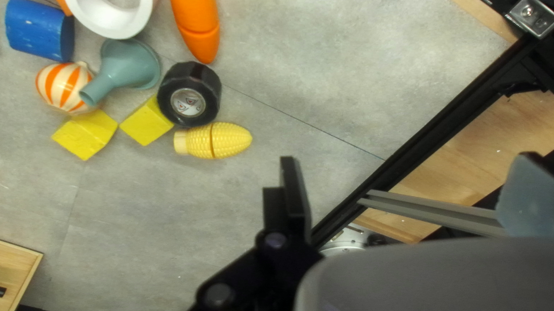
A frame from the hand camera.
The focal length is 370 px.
Which of the toy corn at column 215, row 140 and pixel column 182, row 26 is at the front, depth-wise?
pixel column 182, row 26
Report the point-to-point distance between pixel column 385, row 187 and the toy corn at column 215, row 140. In mm, please. Number only.
203
I'd like the distance from the camera to pixel column 369, row 189. In mm, please. Number only.
437
dist pixel column 29, row 270 to pixel column 210, row 41? In mm, please. Number only.
460
Which of pixel column 210, row 41 or pixel column 460, row 69 is the shorter distance from the camera?
pixel column 210, row 41
